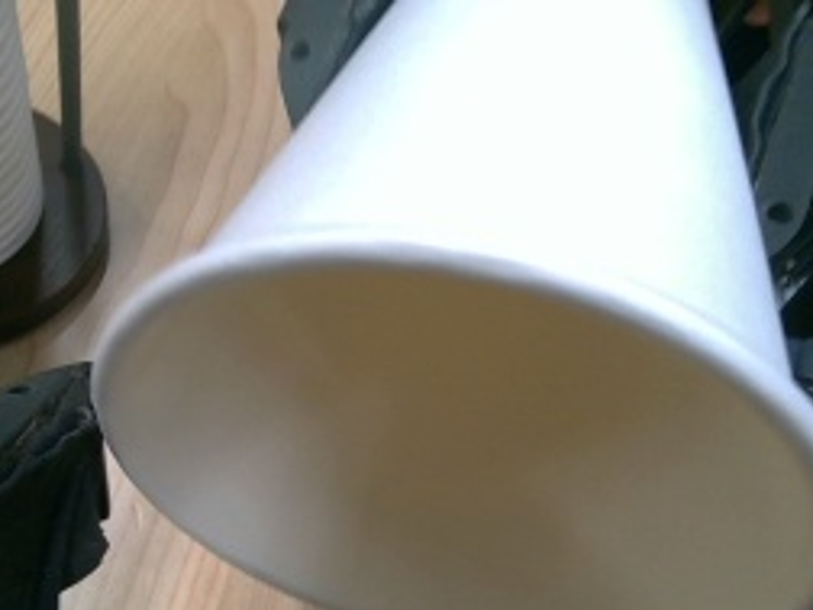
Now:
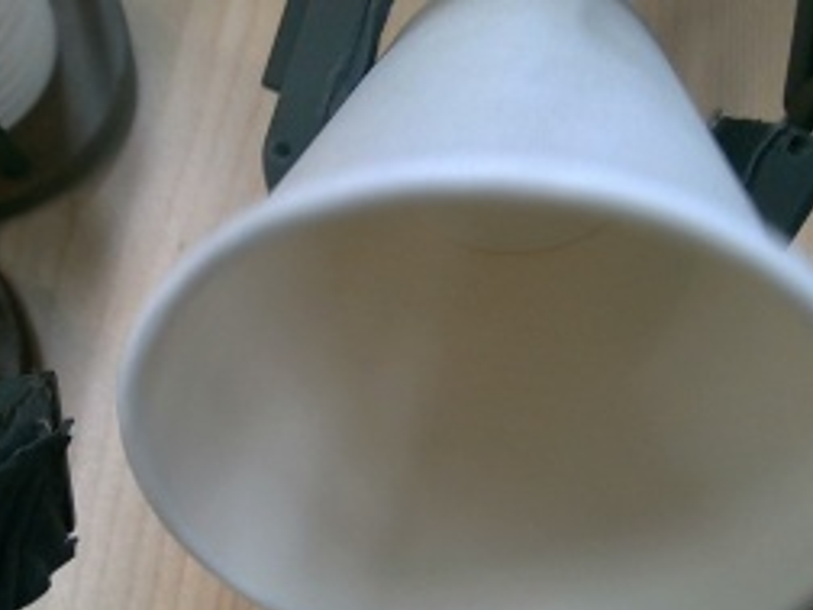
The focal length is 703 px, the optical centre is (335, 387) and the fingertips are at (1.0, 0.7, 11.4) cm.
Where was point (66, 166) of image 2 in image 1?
[32, 311]
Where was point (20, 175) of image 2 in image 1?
out of view
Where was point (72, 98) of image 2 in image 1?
[48, 256]
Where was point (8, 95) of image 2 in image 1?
out of view
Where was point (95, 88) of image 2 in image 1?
[69, 251]
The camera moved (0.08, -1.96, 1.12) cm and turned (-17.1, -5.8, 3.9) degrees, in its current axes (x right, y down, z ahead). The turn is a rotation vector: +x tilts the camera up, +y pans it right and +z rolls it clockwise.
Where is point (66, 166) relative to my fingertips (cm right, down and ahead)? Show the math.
Same point in image 1: (32, 311)
Lens distortion: small
Without the rotation = (32, 311) rotated by (17.1, 5.8, -3.9) degrees = (82, 113)
Parallax in y = 113 − 166 = -53 px
Pixels from centre = 113 − 387 = -274 px
Depth = (focal length × move down − pixels from centre × move ahead) / parallax = (703 × (-1.96) − (-274) × 1.12) / (-53) = (-1377.88 − (-306.88)) / (-53) = -1071 / (-53) = 20.2 cm
Right of the camera = (x − centre x) × depth / focal length = (66 − 335) × 20.2 / 703 = -7.7 cm
Down from the camera = (y − centre y) × depth / focal length = (166 − 387) × 20.2 / 703 = -6.4 cm
From the fingertips = (right, down, depth) − fingertips = (-7.7, -6.4, 20.2) − (1.0, 0.7, 11.4) = (-8.7, -7.1, 8.8) cm
Would the fingertips close on that exact spot? no
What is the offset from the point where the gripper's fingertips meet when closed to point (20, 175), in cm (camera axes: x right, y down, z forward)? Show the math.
Same point in image 1: out of view, so can't triangulate
Estimated depth ≈ 19.6 cm
Right of the camera = (x − centre x) × depth / focal length = (20 − 335) × 19.6 / 703 = -8.8 cm
Down from the camera = (y − centre y) × depth / focal length = (175 − 387) × 19.6 / 703 = -5.9 cm
From the fingertips = (right, down, depth) − fingertips = (-8.8, -5.9, 19.6) − (1.0, 0.7, 11.4) = (-9.8, -6.6, 8.2) cm
Would the fingertips close on that exact spot? no
